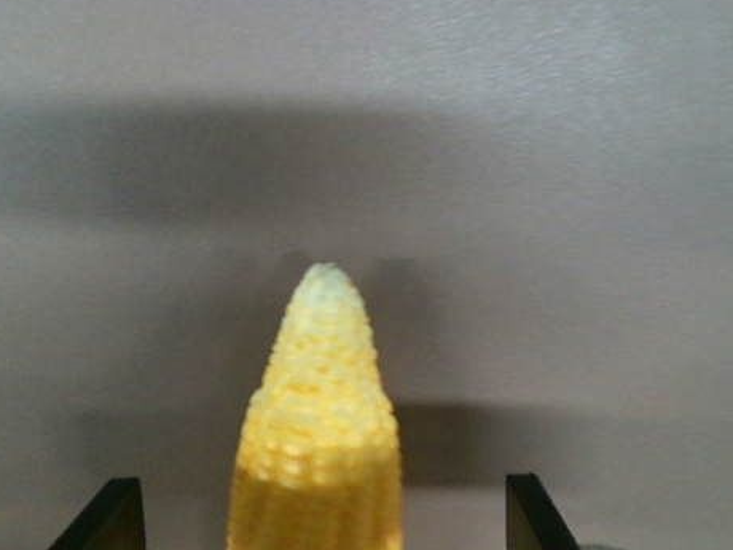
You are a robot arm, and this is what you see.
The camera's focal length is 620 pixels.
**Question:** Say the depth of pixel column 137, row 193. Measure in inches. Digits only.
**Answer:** 6.3

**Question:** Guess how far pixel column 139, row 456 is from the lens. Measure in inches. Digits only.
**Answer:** 7.1

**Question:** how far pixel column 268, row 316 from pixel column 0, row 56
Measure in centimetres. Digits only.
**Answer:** 9.4

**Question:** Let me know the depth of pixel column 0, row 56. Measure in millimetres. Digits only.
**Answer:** 152

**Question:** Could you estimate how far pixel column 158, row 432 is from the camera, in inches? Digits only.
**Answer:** 7.0

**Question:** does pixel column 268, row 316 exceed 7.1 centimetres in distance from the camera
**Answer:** yes

